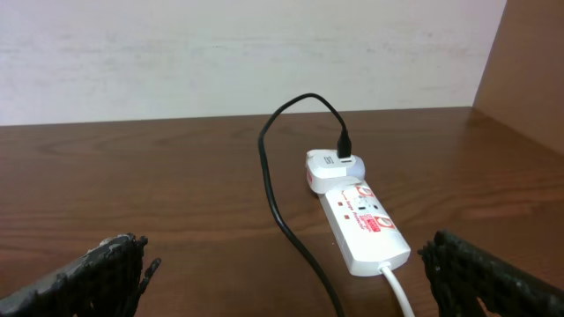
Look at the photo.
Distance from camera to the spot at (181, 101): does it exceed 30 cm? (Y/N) Y.
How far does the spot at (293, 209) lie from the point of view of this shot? Roughly 35.5 cm.
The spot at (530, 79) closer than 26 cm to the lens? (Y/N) N.
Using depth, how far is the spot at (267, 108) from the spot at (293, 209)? approx 30.6 cm
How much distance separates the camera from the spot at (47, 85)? It's roughly 52.3 cm from the lens.
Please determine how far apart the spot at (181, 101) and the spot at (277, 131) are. Just about 20.4 cm.
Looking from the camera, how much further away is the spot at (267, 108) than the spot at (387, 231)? That's about 32.0 cm.
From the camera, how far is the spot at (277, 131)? Looks like 54.1 cm.
